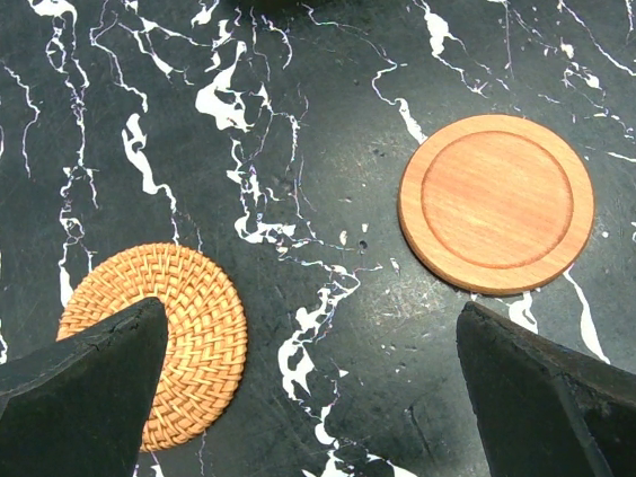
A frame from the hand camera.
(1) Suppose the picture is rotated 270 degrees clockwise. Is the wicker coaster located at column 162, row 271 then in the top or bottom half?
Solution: bottom
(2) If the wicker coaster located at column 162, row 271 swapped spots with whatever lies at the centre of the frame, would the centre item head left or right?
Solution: left
